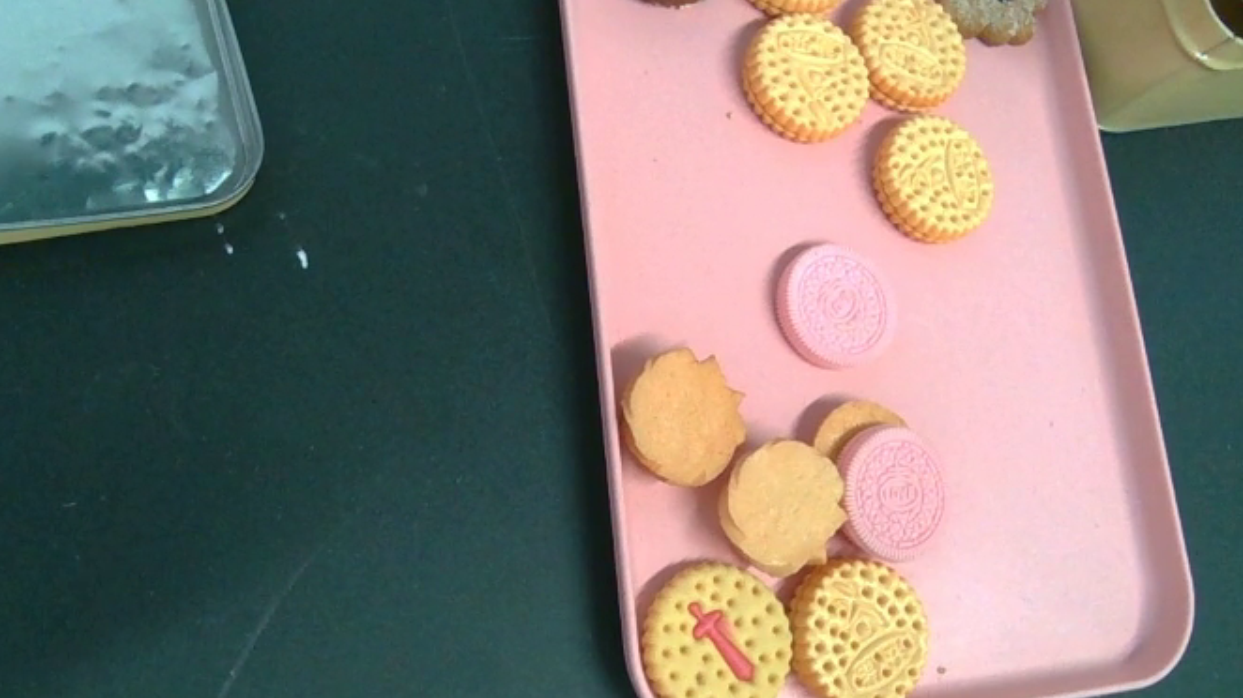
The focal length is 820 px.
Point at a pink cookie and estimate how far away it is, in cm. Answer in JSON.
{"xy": [890, 466], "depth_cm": 26.6}
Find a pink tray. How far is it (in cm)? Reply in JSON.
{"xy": [1050, 578], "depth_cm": 29.1}
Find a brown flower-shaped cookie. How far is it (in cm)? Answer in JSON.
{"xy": [984, 14], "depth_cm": 31.8}
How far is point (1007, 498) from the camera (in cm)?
29.1
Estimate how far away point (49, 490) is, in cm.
21.3
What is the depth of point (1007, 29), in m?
0.320
